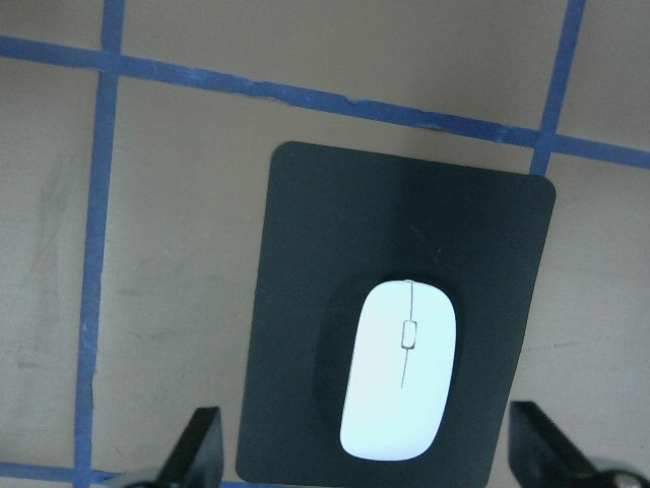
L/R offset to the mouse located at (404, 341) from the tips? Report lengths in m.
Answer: right by 0.032
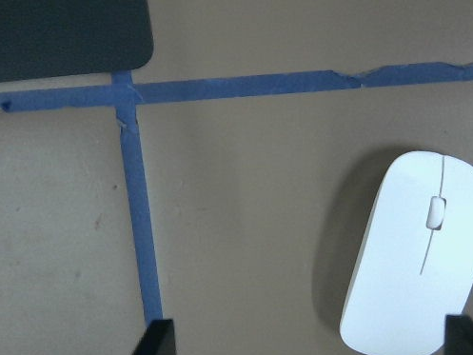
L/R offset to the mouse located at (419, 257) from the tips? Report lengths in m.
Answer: right by 0.057
